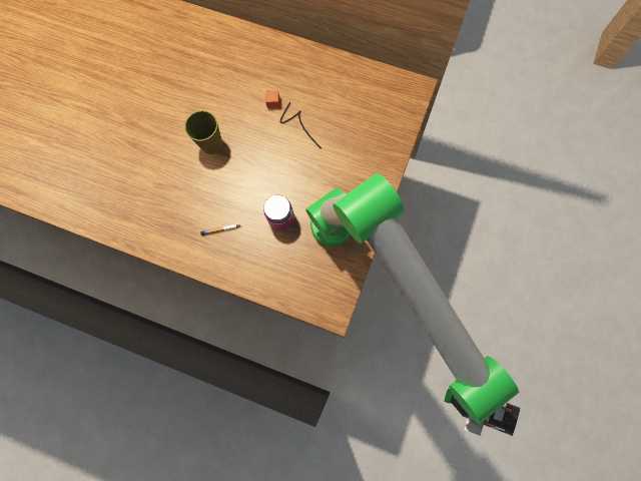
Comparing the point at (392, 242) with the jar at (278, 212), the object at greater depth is the jar at (278, 212).
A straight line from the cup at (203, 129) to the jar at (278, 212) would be 1.1 ft long.
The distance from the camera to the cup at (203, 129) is 4.5 ft.
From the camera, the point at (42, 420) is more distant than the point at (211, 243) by 2.1 ft.
